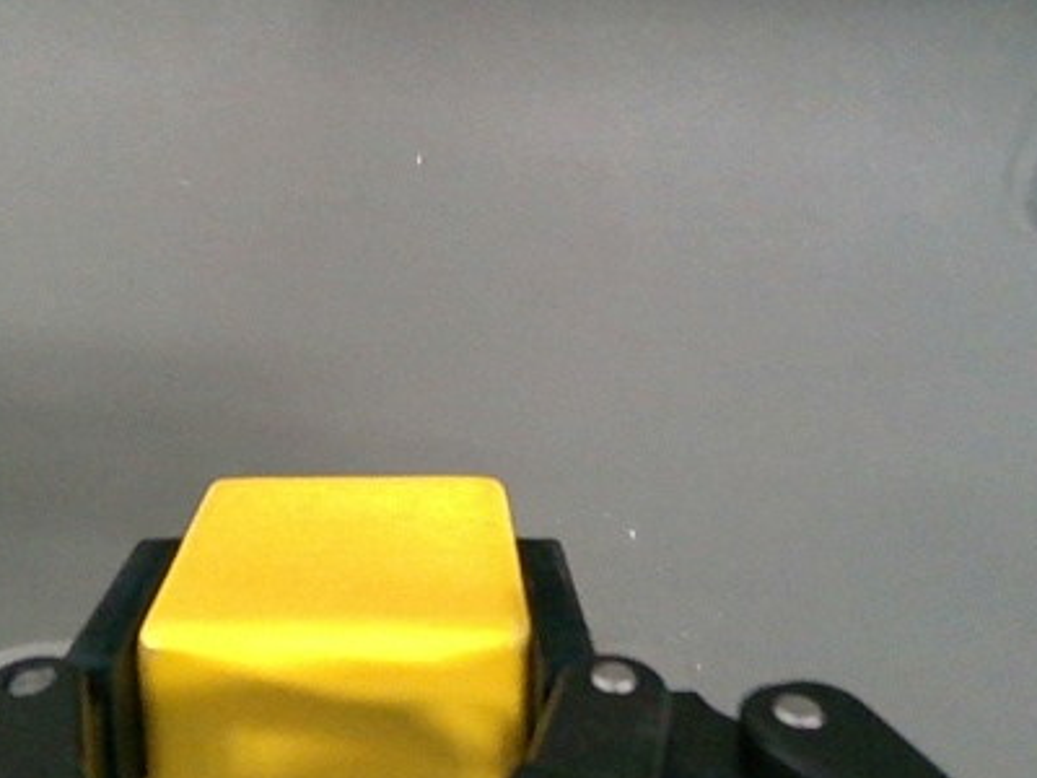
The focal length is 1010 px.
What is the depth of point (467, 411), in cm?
54.5
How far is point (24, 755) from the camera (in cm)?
9.9
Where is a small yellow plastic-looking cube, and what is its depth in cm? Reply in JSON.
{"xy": [338, 628], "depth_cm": 12.5}
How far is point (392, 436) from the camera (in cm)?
54.9
